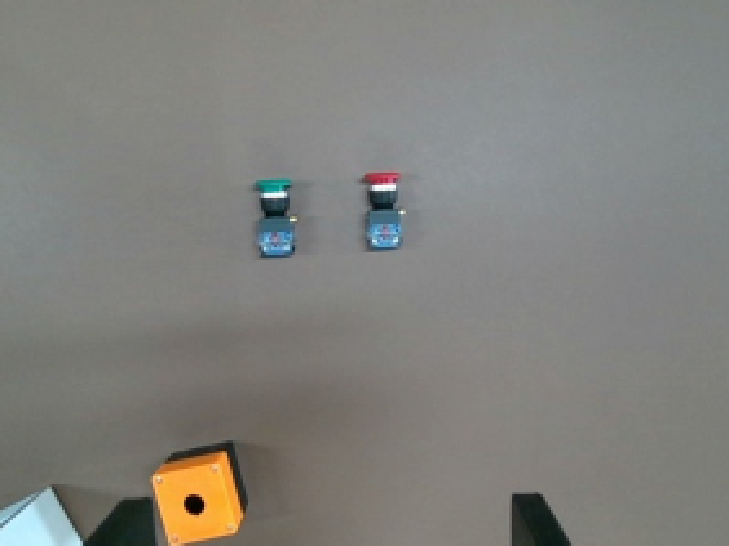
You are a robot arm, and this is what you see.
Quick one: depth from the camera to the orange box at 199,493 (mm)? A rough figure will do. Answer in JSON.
{"estimate_mm": 617}

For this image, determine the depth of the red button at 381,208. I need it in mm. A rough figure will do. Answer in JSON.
{"estimate_mm": 634}

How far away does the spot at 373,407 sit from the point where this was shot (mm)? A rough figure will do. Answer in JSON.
{"estimate_mm": 668}

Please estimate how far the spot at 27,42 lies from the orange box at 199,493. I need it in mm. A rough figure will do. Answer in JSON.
{"estimate_mm": 503}

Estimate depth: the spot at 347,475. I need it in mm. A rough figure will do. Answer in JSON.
{"estimate_mm": 674}

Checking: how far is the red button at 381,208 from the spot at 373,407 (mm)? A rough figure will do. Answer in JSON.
{"estimate_mm": 220}

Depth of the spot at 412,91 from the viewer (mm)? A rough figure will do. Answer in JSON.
{"estimate_mm": 638}

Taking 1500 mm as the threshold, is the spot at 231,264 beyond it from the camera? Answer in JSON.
{"estimate": false}

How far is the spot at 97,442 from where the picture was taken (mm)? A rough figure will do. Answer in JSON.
{"estimate_mm": 674}

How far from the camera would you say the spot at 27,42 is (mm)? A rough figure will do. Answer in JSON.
{"estimate_mm": 638}

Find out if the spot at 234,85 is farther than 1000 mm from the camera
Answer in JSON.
{"estimate": false}

